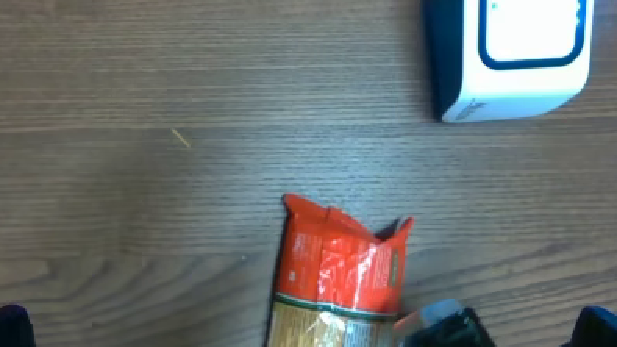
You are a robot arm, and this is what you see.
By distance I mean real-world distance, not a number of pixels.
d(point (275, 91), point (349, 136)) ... 63 mm
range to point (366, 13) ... 385 mm
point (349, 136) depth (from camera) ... 373 mm
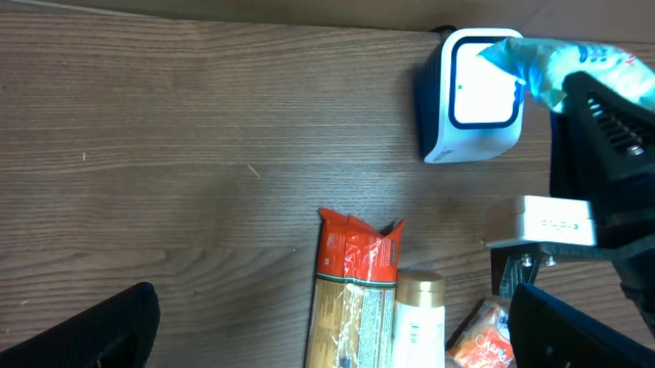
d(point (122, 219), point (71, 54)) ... 188 mm
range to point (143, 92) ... 357 mm
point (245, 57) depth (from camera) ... 374 mm
